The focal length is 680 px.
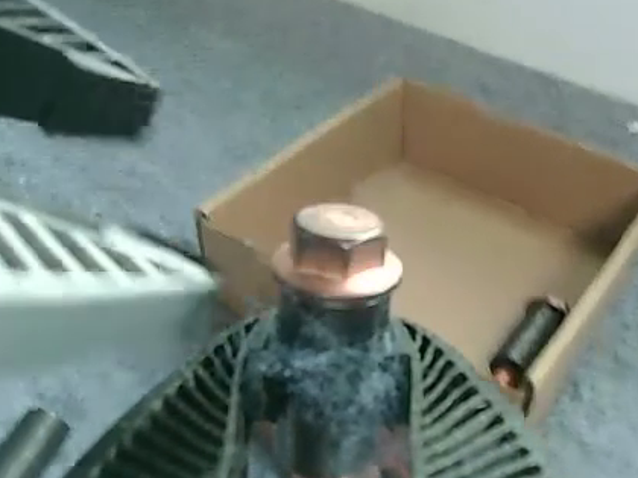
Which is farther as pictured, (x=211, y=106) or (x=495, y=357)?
(x=211, y=106)

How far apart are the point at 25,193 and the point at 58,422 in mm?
169

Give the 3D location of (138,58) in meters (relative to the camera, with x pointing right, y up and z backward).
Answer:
(-0.132, 0.133, -0.509)

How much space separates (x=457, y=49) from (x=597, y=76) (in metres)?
0.11

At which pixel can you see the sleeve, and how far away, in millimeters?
[321, 384], 104 millimeters

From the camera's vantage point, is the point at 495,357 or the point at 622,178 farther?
the point at 622,178

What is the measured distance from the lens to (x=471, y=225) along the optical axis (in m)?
0.35

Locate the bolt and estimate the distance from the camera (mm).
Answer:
(344,249), 101 mm

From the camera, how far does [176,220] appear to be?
0.36 meters

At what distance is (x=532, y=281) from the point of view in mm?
322

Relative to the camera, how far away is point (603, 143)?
41.7cm

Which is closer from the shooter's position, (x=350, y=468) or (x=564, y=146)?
(x=350, y=468)

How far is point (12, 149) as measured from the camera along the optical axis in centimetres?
41.5

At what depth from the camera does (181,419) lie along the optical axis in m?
0.10

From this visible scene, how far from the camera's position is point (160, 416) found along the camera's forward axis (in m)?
0.10

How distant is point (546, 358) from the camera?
8.62 inches

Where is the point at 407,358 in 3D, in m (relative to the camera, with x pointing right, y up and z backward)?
(0.014, -0.019, -0.109)

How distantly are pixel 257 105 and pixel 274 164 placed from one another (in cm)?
15.8
